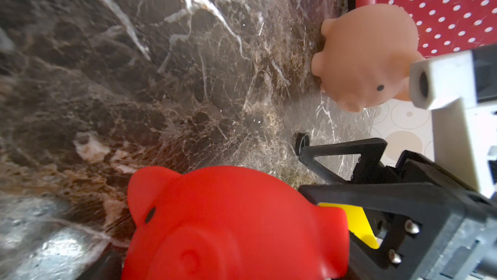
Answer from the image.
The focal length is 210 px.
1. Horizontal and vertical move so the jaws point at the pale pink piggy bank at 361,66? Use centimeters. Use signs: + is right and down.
15.5, -5.4
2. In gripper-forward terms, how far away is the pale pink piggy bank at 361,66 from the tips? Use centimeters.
18.5
